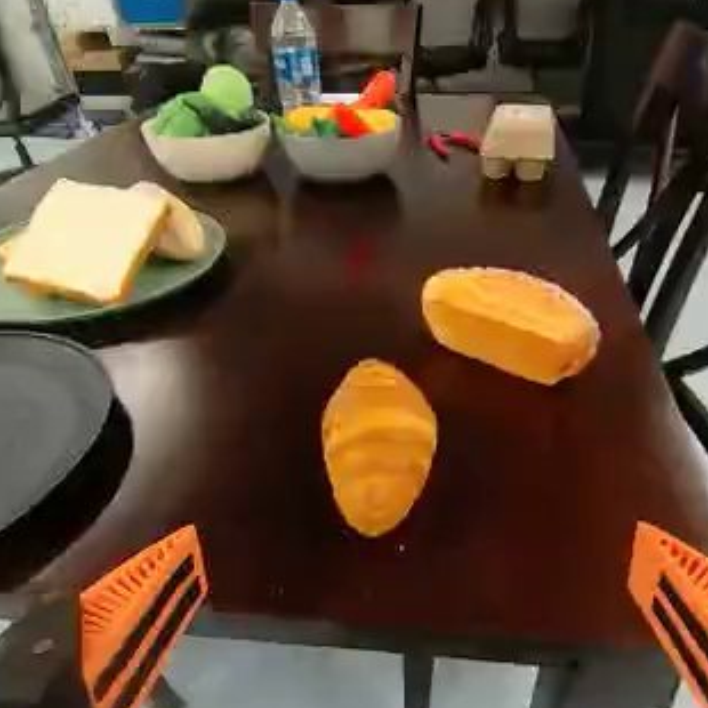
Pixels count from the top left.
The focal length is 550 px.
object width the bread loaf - 6.9 centimetres.
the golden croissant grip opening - 6.4 centimetres.
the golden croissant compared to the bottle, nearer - The golden croissant.
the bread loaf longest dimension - 13.4 centimetres.
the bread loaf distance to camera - 37.3 centimetres.
